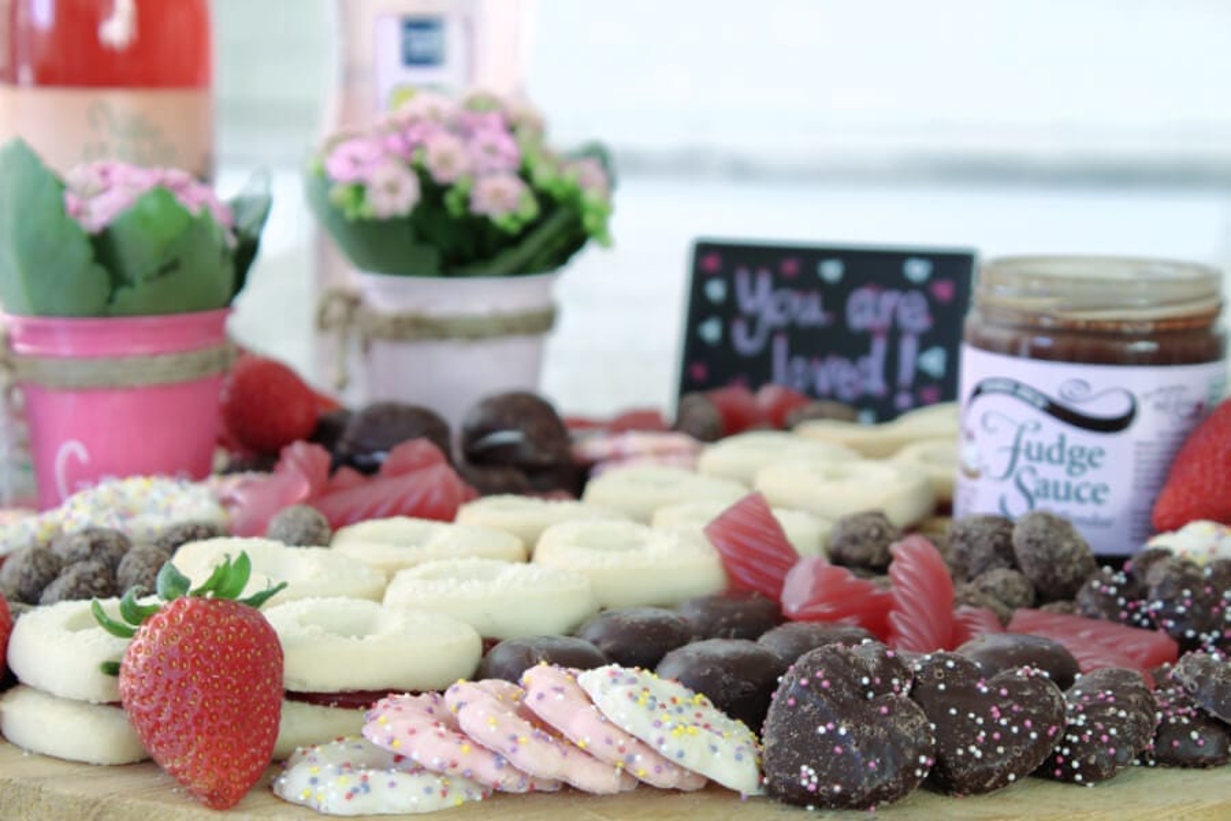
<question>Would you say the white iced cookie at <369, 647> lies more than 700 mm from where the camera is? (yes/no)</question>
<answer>No.</answer>
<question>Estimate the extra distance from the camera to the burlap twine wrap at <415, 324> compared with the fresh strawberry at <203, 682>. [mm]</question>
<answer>279 mm.</answer>
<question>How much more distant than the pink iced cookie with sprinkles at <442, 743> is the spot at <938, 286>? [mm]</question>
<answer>335 mm.</answer>
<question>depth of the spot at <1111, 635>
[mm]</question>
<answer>552 mm.</answer>
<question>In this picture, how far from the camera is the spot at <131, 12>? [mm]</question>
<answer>773 mm.</answer>
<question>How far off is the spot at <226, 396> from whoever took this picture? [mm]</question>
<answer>695 mm.</answer>
